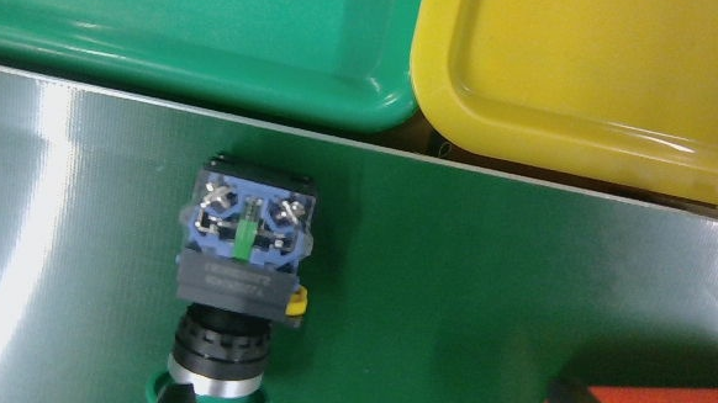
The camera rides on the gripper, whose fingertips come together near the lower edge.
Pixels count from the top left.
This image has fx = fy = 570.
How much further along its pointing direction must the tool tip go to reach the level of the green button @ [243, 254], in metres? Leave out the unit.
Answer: 0.008
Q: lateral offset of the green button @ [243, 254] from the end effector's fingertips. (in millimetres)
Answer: 35 to the left
